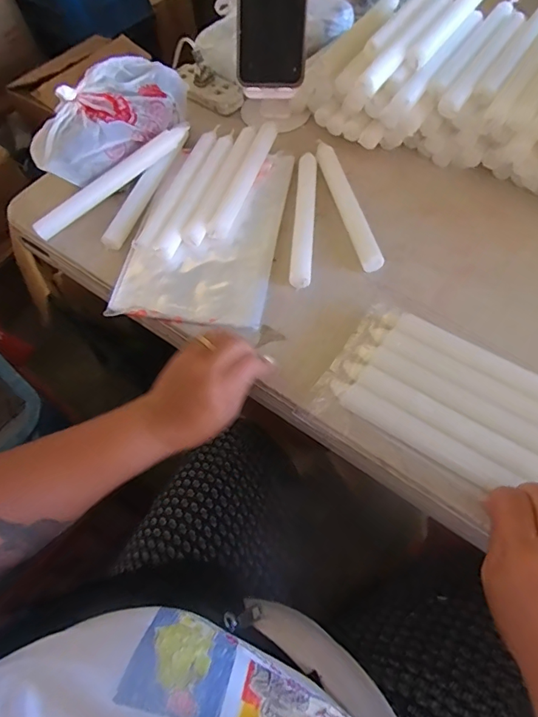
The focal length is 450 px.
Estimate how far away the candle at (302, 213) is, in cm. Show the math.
Endpoints: (307, 152), (299, 289)
Real size ≈ 15.0 cm
Apparent size = √((307 − 299)² + (289 − 152)²) = 137 px
Depth = focal length × real size ÷ apparent size = 450 × 15.0 ÷ 137 = 49.3 cm
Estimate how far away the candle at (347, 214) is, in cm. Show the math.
Endpoints: (318, 142), (376, 271)
Real size ≈ 15.7 cm
Apparent size = √((376 − 318)² + (271 − 142)²) = 141 px
Depth = focal length × real size ÷ apparent size = 450 × 15.7 ÷ 141 = 50.1 cm
